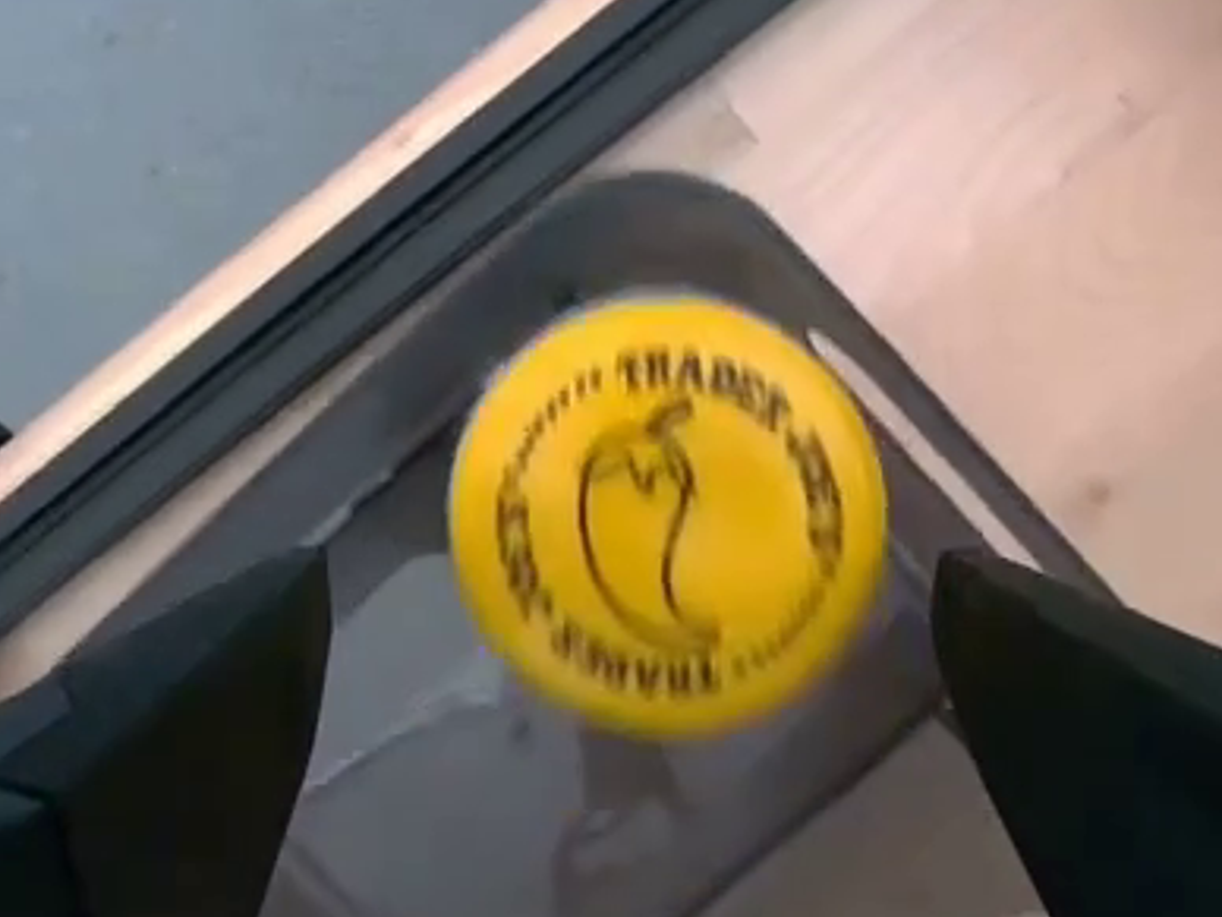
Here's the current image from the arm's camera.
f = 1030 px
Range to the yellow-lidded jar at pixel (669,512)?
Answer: Approx. 0.108 m
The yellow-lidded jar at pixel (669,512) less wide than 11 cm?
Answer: Yes
